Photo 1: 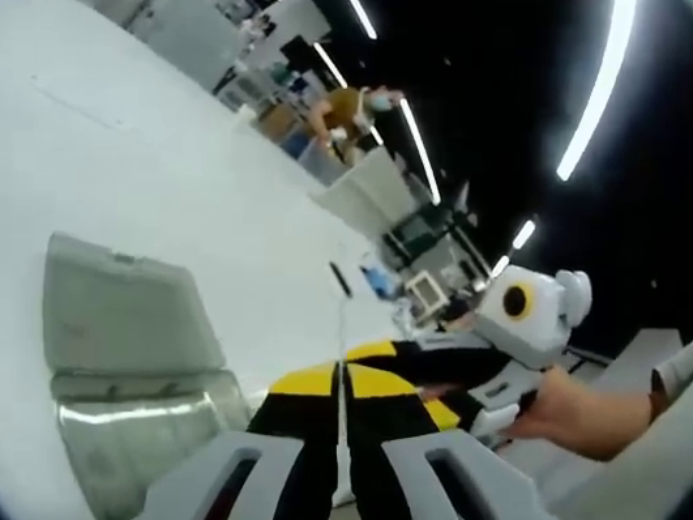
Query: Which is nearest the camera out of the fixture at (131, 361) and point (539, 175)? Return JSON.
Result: {"answer": "fixture at (131, 361)"}
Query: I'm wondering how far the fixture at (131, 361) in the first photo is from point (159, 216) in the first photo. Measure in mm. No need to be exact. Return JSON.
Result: {"answer_mm": 220}
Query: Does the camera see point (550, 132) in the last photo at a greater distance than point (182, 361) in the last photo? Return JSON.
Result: {"answer": true}
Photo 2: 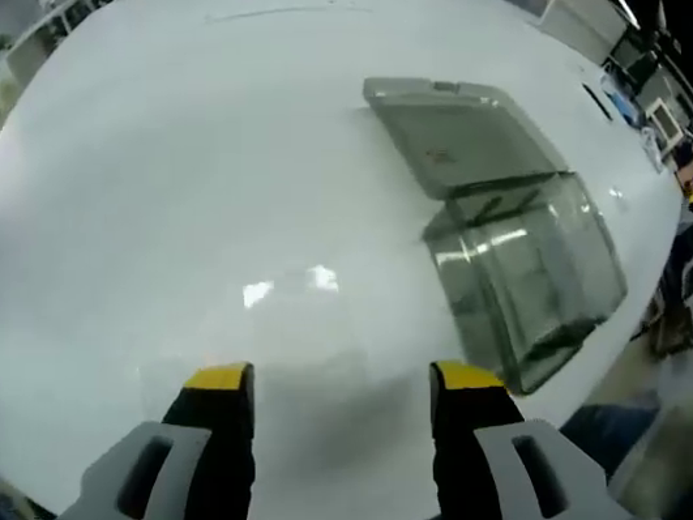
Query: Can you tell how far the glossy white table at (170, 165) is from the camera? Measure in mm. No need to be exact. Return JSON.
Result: {"answer_mm": 170}
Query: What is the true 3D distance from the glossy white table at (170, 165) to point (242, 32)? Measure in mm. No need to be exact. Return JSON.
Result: {"answer_mm": 227}
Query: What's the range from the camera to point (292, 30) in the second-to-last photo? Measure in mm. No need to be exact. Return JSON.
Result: {"answer_mm": 3344}
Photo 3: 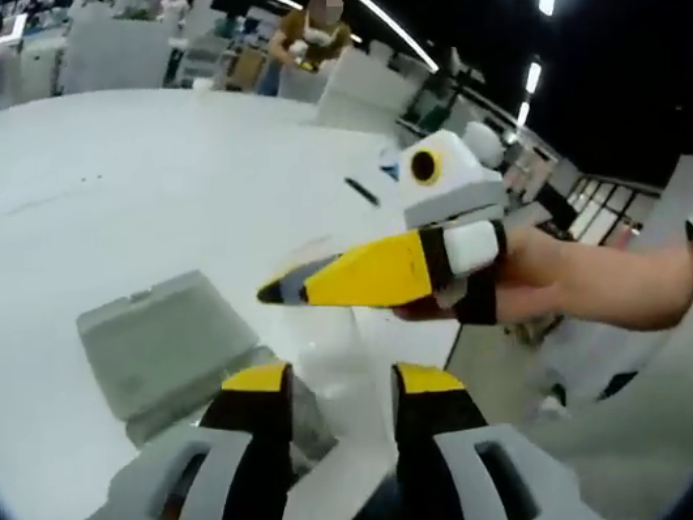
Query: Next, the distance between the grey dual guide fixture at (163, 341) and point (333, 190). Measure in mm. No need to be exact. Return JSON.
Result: {"answer_mm": 531}
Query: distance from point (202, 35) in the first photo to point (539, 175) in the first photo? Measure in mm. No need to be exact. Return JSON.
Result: {"answer_mm": 3699}
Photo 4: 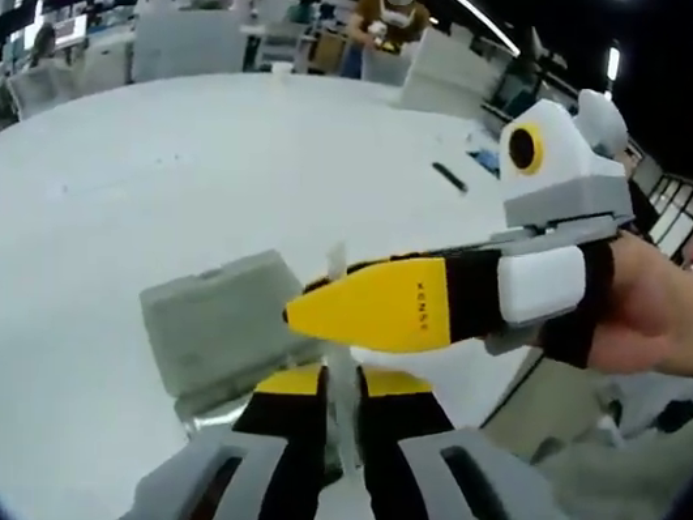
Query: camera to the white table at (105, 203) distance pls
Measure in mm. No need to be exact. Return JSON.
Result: {"answer_mm": 298}
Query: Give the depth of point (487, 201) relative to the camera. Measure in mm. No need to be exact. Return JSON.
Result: {"answer_mm": 648}
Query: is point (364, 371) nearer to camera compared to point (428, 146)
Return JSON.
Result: {"answer": true}
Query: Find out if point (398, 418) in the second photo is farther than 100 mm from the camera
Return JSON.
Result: {"answer": true}
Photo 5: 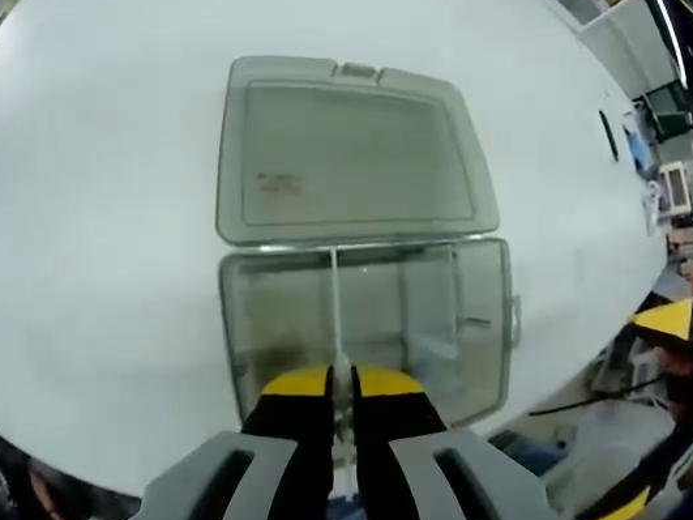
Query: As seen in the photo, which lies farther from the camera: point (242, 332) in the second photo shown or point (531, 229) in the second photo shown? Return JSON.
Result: {"answer": "point (531, 229) in the second photo shown"}
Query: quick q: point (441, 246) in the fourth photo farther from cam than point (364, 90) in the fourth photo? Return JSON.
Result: {"answer": false}
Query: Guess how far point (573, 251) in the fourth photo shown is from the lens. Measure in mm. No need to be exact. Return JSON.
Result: {"answer_mm": 66}
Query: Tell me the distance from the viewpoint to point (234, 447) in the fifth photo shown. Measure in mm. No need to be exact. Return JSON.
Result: {"answer_mm": 54}
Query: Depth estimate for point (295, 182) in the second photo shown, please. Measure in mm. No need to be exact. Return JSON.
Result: {"answer_mm": 179}
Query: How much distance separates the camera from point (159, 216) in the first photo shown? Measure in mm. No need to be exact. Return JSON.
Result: {"answer_mm": 306}
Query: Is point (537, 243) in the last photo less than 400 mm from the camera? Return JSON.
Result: {"answer": true}
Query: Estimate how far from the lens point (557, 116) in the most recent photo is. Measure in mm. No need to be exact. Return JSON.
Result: {"answer_mm": 266}
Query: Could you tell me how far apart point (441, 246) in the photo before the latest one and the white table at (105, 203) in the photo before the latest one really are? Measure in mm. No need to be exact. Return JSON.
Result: {"answer_mm": 561}
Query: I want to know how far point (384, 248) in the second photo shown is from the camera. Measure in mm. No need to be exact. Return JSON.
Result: {"answer_mm": 172}
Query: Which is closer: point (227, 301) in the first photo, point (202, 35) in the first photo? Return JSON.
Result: {"answer": "point (227, 301) in the first photo"}
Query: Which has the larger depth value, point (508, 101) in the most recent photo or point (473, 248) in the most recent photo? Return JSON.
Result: {"answer": "point (508, 101) in the most recent photo"}
